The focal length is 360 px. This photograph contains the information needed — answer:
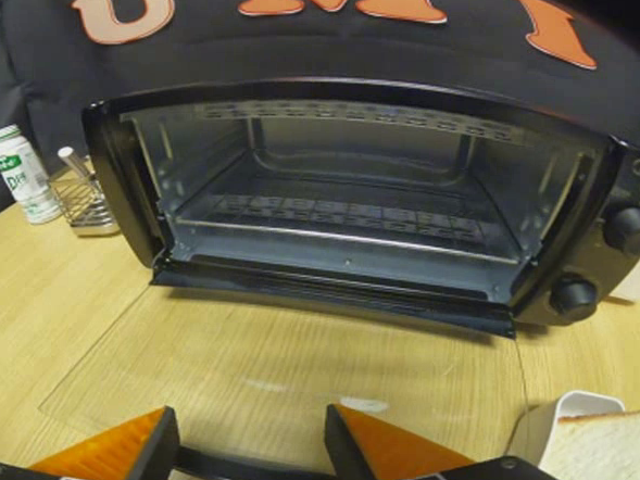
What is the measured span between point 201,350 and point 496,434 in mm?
234

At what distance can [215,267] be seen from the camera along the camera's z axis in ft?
0.959

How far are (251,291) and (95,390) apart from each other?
0.161m

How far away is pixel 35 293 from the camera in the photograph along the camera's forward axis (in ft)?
1.011

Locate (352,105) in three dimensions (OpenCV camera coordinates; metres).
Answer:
(0.020, -0.081, 0.174)

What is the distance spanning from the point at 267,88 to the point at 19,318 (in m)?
0.367

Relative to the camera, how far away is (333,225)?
33.2 cm

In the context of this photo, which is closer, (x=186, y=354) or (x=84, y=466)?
(x=84, y=466)

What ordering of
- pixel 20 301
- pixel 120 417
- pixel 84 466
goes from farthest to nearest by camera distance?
pixel 20 301 → pixel 120 417 → pixel 84 466

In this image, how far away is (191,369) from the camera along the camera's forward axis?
0.237 metres

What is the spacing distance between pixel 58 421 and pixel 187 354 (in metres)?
0.132

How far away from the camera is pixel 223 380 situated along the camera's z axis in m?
0.230

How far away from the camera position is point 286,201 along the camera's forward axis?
0.368 metres

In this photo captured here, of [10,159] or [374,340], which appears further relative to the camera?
[10,159]

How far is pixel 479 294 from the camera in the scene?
249 mm

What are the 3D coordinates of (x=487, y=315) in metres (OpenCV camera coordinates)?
(0.128, 0.058, 0.241)

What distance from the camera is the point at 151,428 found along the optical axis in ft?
0.347
